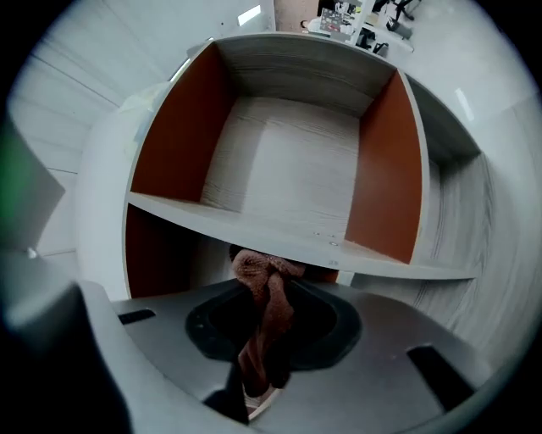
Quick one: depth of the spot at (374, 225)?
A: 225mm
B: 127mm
B: 127mm
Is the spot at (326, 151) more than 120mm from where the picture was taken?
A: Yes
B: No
A: Yes
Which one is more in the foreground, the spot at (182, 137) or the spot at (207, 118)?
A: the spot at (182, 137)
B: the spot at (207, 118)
A: the spot at (182, 137)
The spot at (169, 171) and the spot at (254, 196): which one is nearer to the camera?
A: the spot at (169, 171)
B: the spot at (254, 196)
A: the spot at (169, 171)
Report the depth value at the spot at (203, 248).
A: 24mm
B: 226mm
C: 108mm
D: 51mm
B: 226mm
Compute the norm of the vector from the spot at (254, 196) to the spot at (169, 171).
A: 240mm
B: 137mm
B: 137mm
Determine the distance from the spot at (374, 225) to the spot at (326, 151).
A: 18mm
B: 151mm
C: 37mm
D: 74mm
B: 151mm
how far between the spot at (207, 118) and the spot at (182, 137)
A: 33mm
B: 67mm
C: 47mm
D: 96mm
B: 67mm
